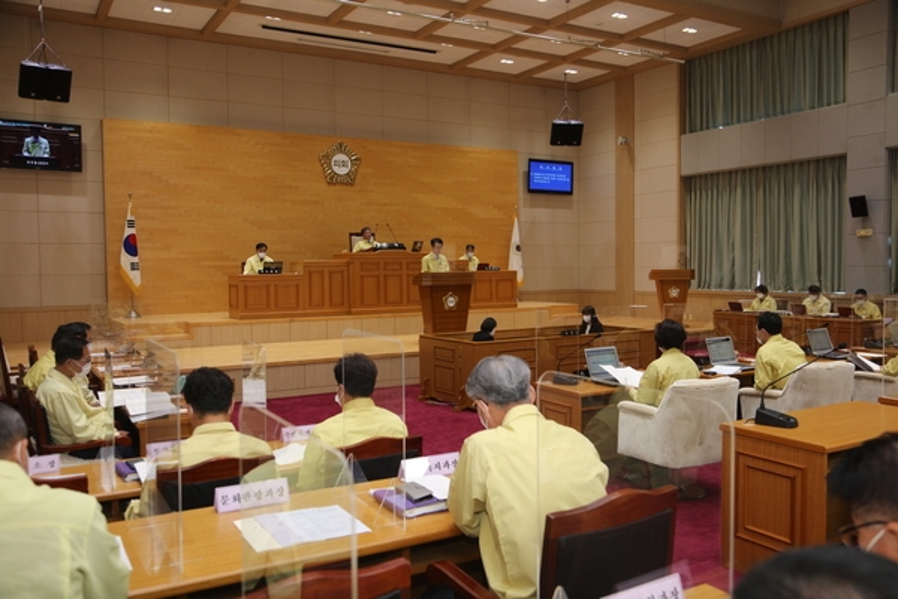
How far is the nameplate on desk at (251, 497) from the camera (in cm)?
242.0
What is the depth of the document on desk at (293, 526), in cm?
174.7
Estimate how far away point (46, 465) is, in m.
3.23
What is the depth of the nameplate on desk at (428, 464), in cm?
299.0
